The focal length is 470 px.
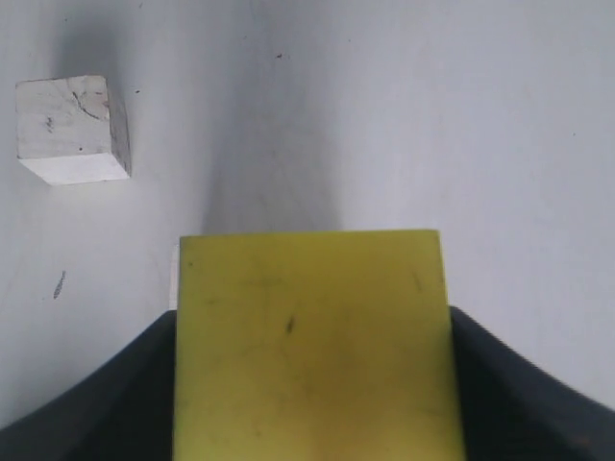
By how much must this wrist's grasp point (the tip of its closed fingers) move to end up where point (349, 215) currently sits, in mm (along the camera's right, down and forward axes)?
(23, -31, 148)

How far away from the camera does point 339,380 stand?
0.083 metres

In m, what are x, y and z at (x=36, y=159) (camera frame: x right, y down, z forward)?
(-0.123, -0.024, 0.218)

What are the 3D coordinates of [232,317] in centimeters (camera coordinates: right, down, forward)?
(-1.5, 2.2, 9.6)

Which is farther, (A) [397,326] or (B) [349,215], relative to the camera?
(B) [349,215]

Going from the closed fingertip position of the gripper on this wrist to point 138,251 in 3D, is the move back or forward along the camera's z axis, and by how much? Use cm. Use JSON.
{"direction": "forward", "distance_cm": 12.9}

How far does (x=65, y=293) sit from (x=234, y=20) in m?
0.184

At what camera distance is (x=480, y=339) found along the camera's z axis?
0.094 metres

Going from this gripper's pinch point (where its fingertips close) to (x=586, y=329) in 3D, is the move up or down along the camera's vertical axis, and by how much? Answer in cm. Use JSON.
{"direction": "down", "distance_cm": 3.3}

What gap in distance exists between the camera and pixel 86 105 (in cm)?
22.5

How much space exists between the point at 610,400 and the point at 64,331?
0.289 metres

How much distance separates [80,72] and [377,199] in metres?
0.184

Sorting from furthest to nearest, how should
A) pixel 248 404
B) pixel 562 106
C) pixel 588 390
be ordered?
1. pixel 562 106
2. pixel 588 390
3. pixel 248 404

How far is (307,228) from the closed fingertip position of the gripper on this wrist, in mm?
145

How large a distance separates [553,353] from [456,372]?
0.203m

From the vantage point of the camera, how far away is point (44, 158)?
21.8 centimetres

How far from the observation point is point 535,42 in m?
0.315

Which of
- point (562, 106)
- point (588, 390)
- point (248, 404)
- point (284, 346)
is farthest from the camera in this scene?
point (562, 106)

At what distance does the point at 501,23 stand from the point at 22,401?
35.0 cm

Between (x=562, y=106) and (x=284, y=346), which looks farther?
(x=562, y=106)

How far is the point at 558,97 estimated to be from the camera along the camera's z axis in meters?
0.306

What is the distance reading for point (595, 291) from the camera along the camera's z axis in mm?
276

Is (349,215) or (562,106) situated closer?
(349,215)

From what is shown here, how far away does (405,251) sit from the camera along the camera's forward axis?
101mm

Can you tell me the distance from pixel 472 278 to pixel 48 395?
0.225m

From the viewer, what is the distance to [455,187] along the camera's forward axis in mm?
280

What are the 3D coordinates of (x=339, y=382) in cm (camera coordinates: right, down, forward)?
(0.6, 3.0, 8.2)
